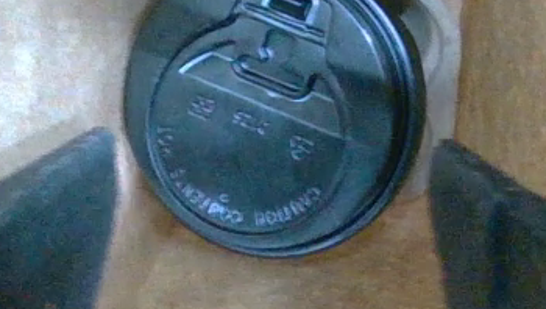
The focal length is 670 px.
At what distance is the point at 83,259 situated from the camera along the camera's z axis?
0.13 metres

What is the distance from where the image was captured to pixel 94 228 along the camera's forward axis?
0.14 m

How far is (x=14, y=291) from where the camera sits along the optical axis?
0.338 ft

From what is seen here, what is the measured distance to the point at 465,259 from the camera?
11.7 cm
